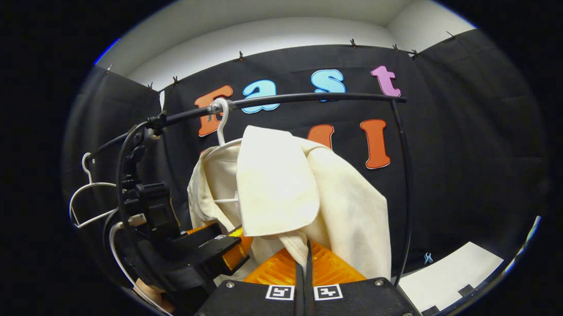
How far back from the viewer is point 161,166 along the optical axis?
886 mm

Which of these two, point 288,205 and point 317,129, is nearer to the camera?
point 288,205

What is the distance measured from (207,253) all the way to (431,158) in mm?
1218

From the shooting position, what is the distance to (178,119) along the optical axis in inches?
10.53

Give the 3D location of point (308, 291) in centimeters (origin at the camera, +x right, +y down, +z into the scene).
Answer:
(1.1, 8.1, 5.9)

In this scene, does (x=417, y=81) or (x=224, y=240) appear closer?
(x=224, y=240)

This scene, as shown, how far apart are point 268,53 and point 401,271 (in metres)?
1.521

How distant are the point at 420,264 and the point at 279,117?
1760 millimetres

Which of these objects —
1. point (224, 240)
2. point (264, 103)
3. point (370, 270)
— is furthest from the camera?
point (264, 103)

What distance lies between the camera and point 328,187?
0.155m

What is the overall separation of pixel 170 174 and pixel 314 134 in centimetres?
98.5

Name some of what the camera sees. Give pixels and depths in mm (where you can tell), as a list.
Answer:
- empty white hanger (92,199)
- rail post (406,184): 332 mm
- white sheet (450,276)

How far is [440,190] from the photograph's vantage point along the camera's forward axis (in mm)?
714

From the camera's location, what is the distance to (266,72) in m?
0.925

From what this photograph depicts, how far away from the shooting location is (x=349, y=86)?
0.843 m

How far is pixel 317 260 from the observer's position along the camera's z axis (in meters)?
0.097

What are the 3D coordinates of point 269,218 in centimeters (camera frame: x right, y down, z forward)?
(-1.1, 5.4, 12.4)

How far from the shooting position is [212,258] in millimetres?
119
